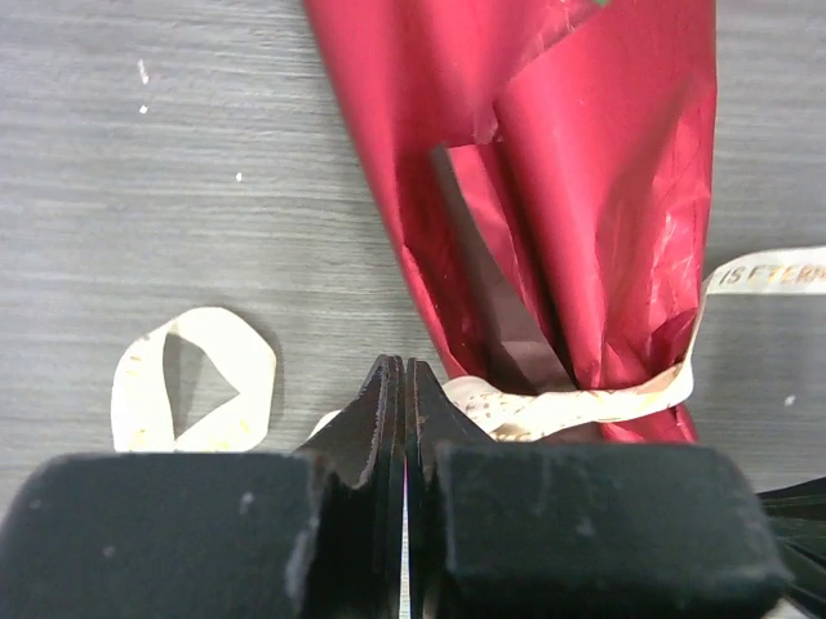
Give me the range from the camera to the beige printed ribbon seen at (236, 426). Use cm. About 25.6 cm
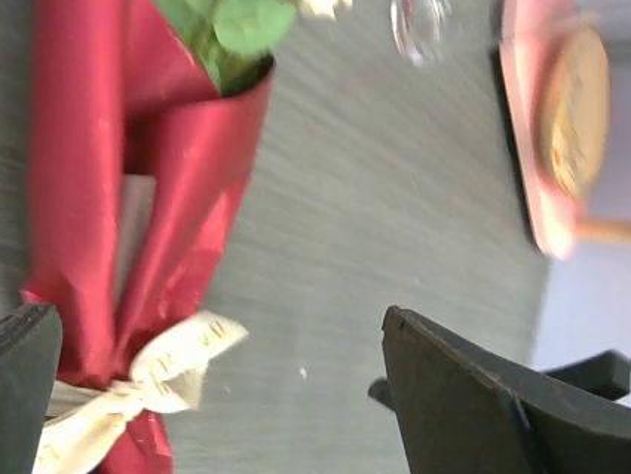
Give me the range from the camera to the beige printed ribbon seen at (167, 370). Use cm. About 29.7 cm
